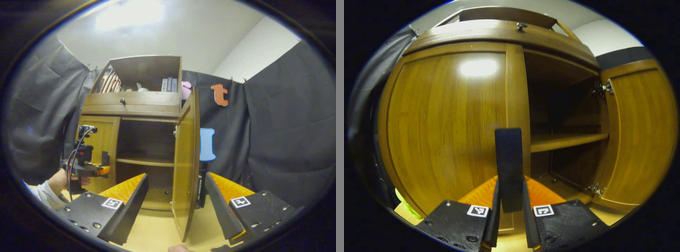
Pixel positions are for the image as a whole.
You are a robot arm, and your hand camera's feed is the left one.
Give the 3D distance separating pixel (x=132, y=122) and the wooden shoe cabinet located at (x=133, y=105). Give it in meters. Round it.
0.11 m.
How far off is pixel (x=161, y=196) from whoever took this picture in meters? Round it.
0.59 m.
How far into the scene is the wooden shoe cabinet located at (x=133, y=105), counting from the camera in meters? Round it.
0.50 m.
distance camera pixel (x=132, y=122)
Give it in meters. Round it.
0.56 m.
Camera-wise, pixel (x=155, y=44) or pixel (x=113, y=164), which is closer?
Pixel (x=113, y=164).
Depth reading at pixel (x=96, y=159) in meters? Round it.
0.44 m.
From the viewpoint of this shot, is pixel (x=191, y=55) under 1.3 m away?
No.
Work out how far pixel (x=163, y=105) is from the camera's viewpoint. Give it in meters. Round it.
0.51 m.
